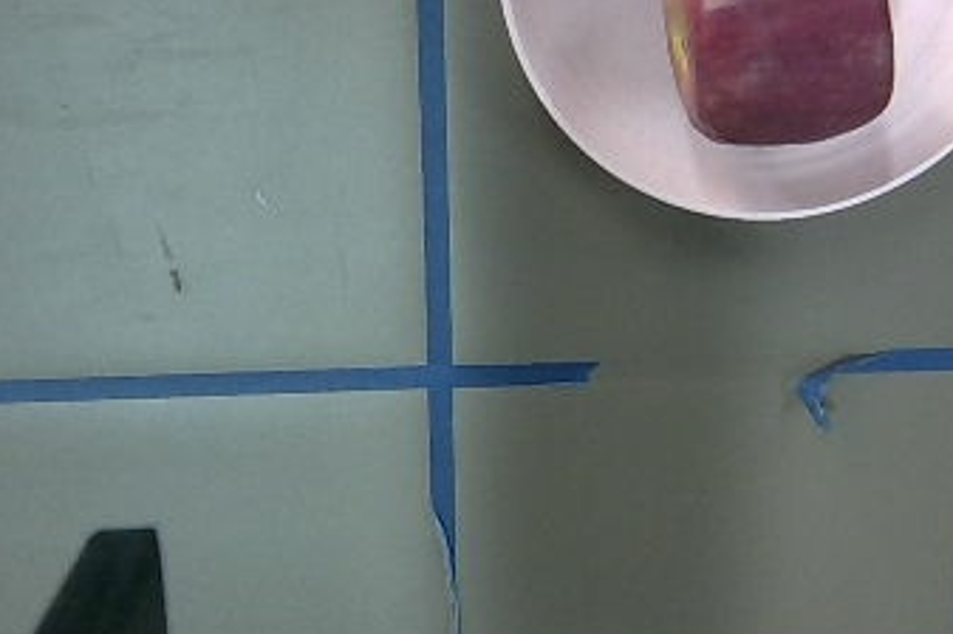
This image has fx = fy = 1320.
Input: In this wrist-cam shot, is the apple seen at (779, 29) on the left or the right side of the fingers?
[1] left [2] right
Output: 2
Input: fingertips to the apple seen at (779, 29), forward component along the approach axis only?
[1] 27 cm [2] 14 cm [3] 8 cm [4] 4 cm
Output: 1
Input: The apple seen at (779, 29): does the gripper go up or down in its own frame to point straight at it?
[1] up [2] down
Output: 1
